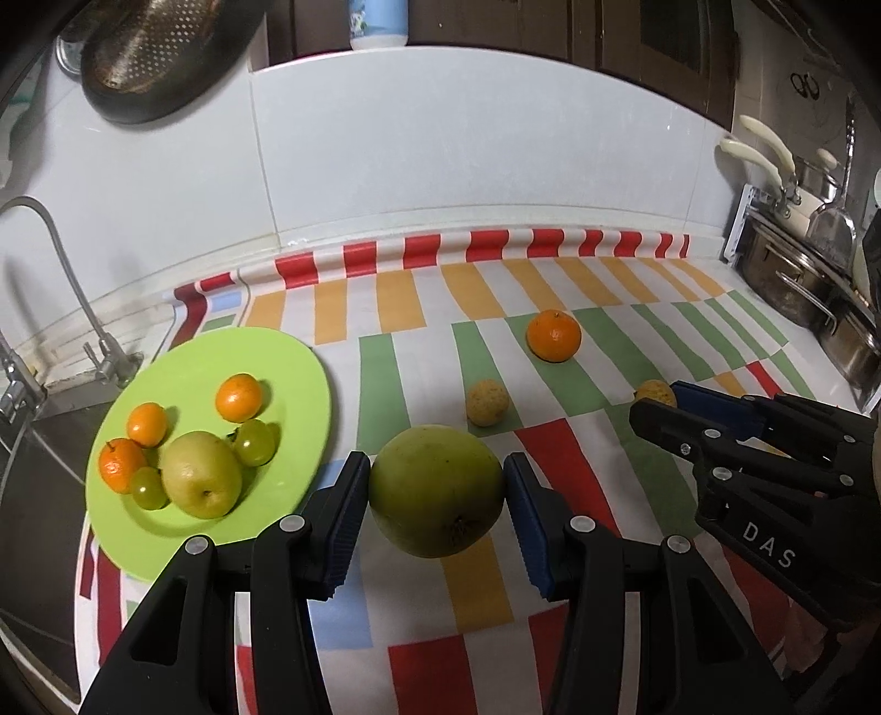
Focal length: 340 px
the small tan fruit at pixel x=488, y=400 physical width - 2.6 centimeters
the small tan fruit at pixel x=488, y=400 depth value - 20.0 centimeters
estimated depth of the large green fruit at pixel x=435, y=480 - 9.7 centimeters
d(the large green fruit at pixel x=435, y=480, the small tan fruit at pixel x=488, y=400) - 10.9 centimeters
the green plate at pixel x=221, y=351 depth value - 24.8 centimeters
